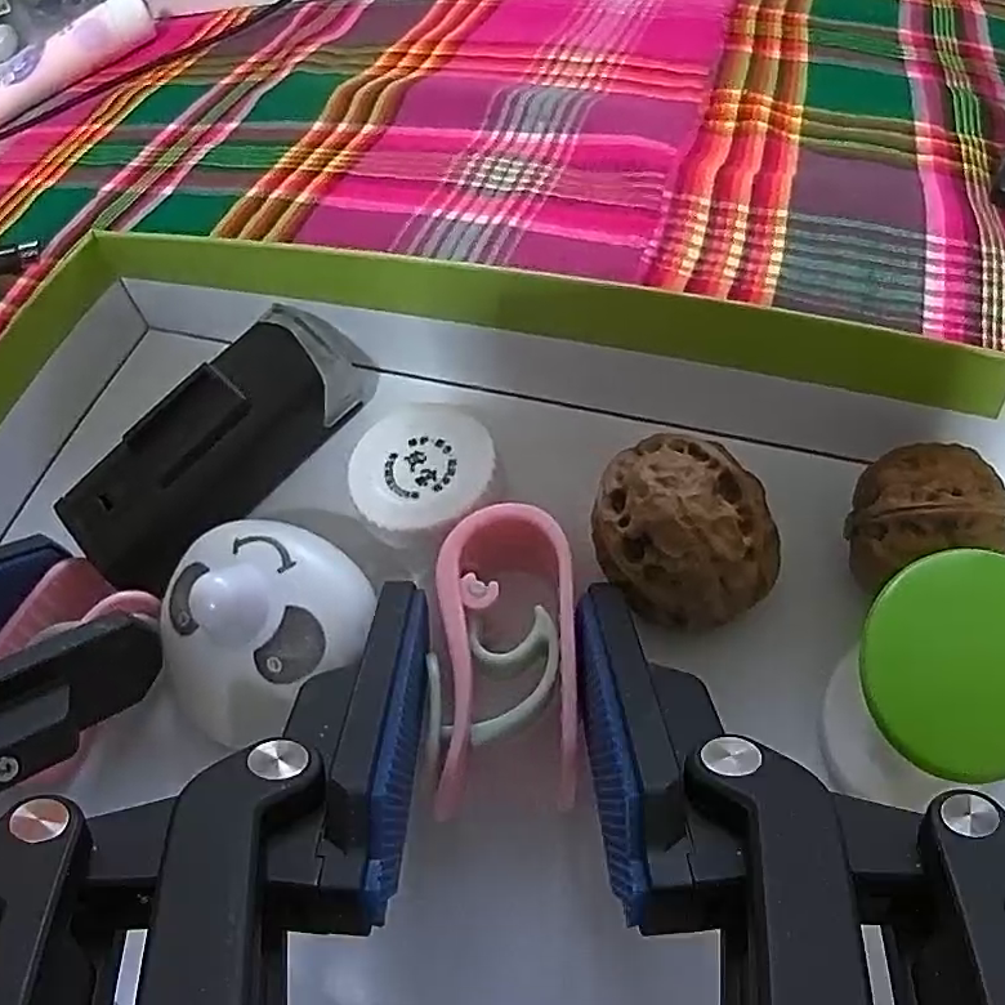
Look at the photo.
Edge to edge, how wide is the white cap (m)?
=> 0.027
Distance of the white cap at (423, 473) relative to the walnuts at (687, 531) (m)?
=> 0.046
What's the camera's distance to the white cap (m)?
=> 0.135
